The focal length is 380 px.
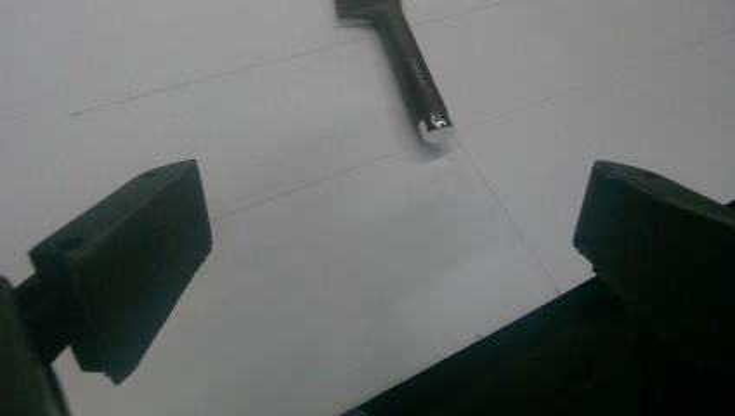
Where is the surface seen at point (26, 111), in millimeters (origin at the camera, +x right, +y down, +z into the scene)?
(-186, -53, 205)

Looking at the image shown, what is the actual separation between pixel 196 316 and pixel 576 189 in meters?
0.214

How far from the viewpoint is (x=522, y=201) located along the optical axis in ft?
0.694

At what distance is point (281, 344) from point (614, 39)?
0.314 m

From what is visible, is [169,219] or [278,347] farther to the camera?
[278,347]

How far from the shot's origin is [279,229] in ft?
0.623

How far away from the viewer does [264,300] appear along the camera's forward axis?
174mm

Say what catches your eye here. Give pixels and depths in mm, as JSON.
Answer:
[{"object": "knife handle", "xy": [418, 73], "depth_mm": 224}]

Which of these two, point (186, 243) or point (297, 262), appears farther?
point (297, 262)

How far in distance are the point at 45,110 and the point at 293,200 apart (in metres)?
0.149

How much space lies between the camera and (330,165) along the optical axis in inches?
8.25

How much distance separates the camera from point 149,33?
0.240 meters

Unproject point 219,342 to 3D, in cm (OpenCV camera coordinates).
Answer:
(-6.4, 5.9, 16.4)

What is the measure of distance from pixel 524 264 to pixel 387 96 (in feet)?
0.419

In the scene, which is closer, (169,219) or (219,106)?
(169,219)

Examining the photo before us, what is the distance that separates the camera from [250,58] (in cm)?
23.9

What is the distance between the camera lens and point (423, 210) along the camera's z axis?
0.665 ft

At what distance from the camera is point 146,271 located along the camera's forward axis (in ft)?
0.224
